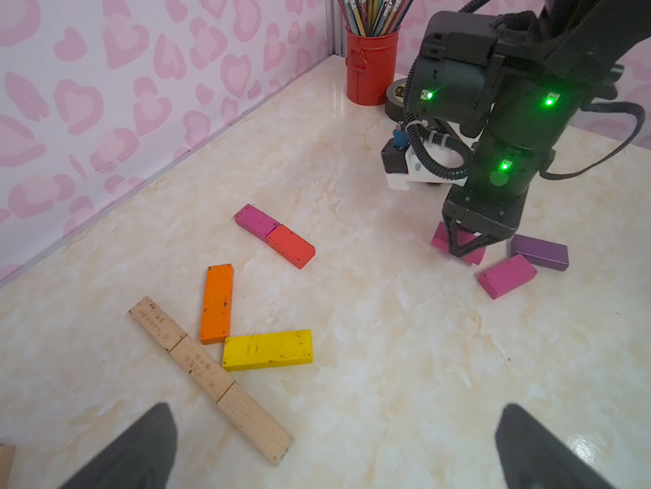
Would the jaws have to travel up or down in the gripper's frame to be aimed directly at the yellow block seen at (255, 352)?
down
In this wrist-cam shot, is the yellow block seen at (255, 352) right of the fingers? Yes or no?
no
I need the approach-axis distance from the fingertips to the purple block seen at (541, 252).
11.0 inches
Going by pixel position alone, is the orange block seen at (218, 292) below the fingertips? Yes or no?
no
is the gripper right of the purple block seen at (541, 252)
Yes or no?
no
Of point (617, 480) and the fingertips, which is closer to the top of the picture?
the fingertips
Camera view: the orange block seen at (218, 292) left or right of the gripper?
left
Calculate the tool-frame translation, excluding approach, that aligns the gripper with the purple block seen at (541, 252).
right 9.7 inches, down 4.4 inches
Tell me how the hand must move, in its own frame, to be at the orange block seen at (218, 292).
left 5.3 inches, down 5.7 inches, forward 9.9 inches
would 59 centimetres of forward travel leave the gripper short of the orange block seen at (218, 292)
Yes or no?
no
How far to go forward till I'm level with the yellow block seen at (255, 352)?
7.4 inches
